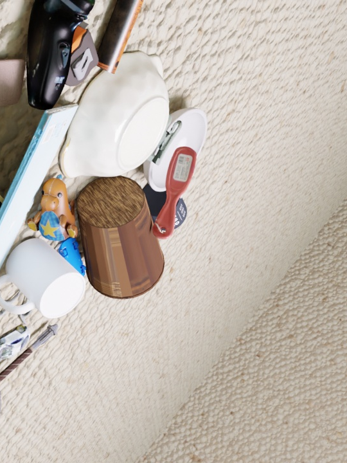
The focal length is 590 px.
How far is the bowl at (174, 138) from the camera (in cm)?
97.1
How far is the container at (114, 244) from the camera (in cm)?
91.5
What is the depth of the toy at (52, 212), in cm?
81.1
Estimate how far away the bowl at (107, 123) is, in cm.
81.2
